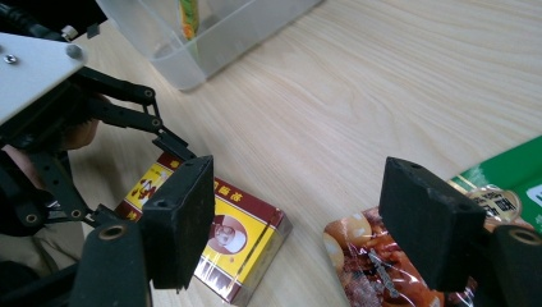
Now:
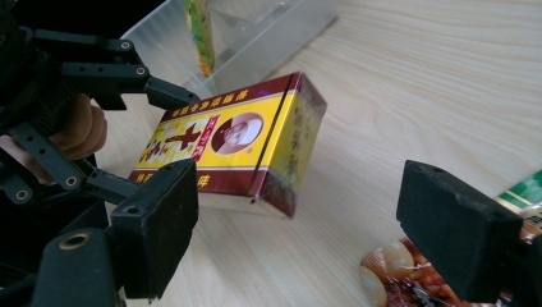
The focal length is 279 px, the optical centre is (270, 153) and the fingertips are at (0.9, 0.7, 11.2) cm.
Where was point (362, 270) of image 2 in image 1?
[325, 236]
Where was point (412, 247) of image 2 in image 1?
[372, 219]
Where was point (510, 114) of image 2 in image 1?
[470, 109]
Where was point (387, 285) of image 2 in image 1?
[346, 251]
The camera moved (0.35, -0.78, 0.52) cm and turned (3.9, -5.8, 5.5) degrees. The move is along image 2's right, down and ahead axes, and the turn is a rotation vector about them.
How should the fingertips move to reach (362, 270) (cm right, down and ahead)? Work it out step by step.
In image 1: (325, 236)
Lens distortion: small
Corrected for the turn = (325, 236) rotated by (-3.9, 5.8, -5.5) degrees = (366, 252)
Parallax in y = 252 - 270 = -18 px
Pixels from centre = 252 - 153 = 99 px
Depth = (focal length * move down - pixels from centre * move ahead) / parallax = (279 * (-0.78) - 99 * 0.52) / (-18) = (-217.62 - 51.48) / (-18) = -269.1 / (-18) = 15.0 cm
Right of the camera = (x - centre x) * depth / focal length = (362 - 270) * 15.0 / 279 = 4.9 cm
Down from the camera = (y - centre y) * depth / focal length = (270 - 153) * 15.0 / 279 = 6.3 cm
Offset = (right, down, depth) - fingertips = (4.9, 6.3, 15.0) - (0.9, 0.7, 11.2) = (4.0, 5.6, 3.8) cm
If I closed now, would that point be between the fingertips? no
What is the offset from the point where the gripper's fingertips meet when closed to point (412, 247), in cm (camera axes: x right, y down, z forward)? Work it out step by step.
In image 1: (372, 219)
Lens distortion: small
Corrected for the turn = (372, 219) rotated by (-3.9, 5.8, -5.5) degrees = (415, 231)
Parallax in y = 231 - 247 = -16 px
Pixels from centre = 231 - 153 = 78 px
Depth = (focal length * move down - pixels from centre * move ahead) / parallax = (279 * (-0.78) - 78 * 0.52) / (-16) = (-217.62 - 40.56) / (-16) = -258.18 / (-16) = 16.1 cm
Right of the camera = (x - centre x) * depth / focal length = (412 - 270) * 16.1 / 279 = 8.2 cm
Down from the camera = (y - centre y) * depth / focal length = (247 - 153) * 16.1 / 279 = 5.4 cm
Offset = (right, down, depth) - fingertips = (8.2, 5.4, 16.1) - (0.9, 0.7, 11.2) = (7.3, 4.7, 4.9) cm
If I closed now, would that point be between the fingertips? no
